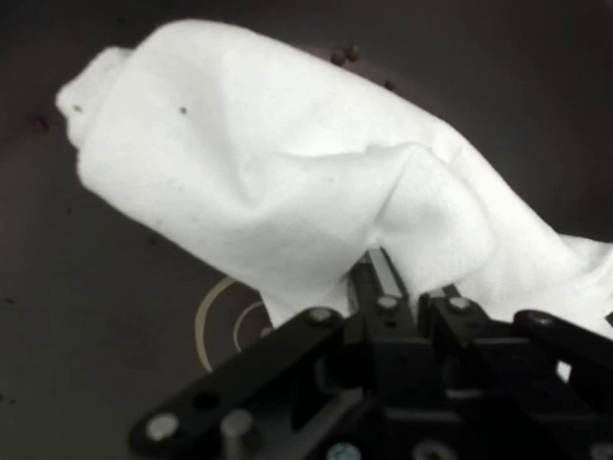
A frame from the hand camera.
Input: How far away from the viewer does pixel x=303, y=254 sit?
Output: Approximately 14.9 cm
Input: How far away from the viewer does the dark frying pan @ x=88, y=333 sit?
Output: Approximately 17.7 cm
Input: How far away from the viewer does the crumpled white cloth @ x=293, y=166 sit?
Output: Approximately 14.4 cm
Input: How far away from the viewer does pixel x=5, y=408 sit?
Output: Approximately 17.7 cm
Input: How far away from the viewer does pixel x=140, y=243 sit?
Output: Approximately 17.3 cm
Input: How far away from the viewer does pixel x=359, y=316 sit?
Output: Approximately 13.1 cm
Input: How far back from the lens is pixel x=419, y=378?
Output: Approximately 9.3 cm
